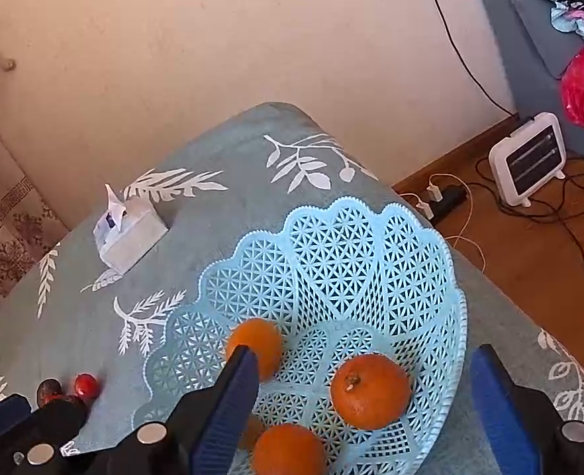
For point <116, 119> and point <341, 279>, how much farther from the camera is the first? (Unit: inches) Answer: 35.9 in
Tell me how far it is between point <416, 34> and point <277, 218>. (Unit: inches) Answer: 46.4 in
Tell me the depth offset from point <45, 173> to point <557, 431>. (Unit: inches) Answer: -44.1 in
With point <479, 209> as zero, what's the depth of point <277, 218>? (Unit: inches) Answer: -35.4 in
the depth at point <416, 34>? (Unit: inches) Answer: 49.1 in
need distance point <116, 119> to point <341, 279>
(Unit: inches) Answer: 45.7 in
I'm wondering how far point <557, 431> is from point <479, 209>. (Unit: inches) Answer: 53.8 in
